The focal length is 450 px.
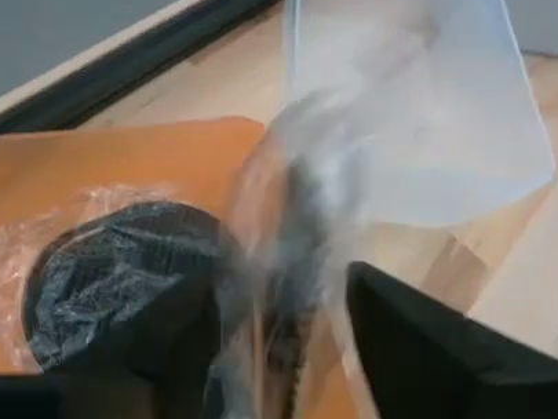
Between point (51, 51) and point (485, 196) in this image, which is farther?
point (51, 51)

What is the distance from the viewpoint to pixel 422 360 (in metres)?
0.073

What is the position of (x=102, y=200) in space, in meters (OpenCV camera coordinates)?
(-0.071, -0.004, 0.175)

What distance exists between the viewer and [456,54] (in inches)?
12.21

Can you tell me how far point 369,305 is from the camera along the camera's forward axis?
0.302 feet

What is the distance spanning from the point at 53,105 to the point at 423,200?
206 mm

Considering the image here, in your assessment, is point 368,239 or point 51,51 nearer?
point 368,239

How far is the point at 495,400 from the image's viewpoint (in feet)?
0.185

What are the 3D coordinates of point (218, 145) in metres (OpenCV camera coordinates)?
(-0.027, -0.029, 0.197)

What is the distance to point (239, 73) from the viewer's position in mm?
292

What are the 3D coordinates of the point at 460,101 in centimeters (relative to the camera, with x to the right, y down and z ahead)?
(12.0, -7.2, 30.3)

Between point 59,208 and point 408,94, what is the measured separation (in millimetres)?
241

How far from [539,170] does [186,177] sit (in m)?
0.165

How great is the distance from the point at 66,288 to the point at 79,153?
5.6 centimetres

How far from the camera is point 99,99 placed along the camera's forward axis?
253mm

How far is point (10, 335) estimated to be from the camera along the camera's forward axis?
139mm

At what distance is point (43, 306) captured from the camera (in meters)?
0.147

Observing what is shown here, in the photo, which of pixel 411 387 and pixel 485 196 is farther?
pixel 485 196

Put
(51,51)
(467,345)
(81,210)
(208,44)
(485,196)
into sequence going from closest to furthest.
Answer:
(467,345)
(81,210)
(485,196)
(208,44)
(51,51)

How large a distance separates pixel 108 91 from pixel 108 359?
0.229 m

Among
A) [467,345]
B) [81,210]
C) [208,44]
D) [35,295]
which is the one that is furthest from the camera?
[208,44]

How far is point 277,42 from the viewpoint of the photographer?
0.312 m

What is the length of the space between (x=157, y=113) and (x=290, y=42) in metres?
0.112
